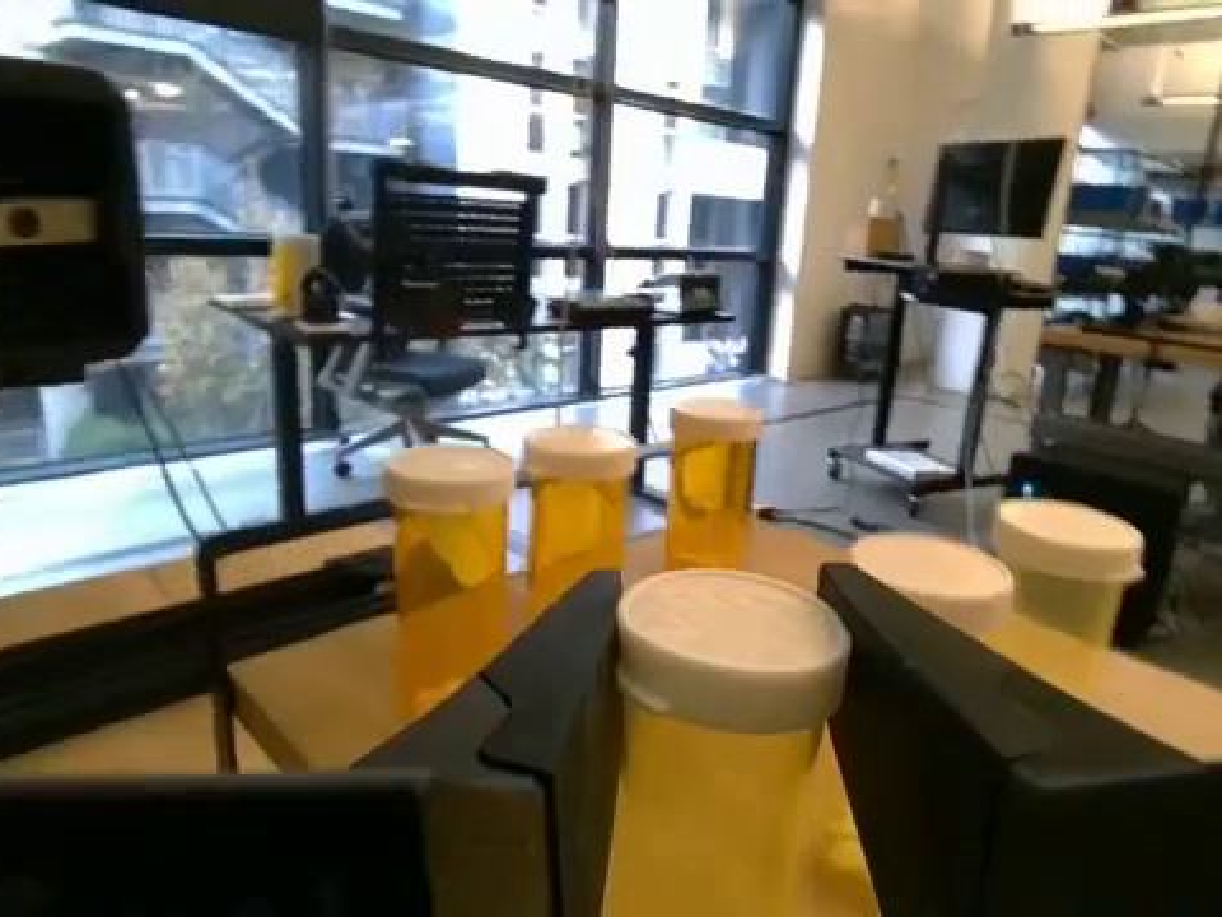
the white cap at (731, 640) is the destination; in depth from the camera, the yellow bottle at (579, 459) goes closer
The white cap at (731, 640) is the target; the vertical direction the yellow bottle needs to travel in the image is down.
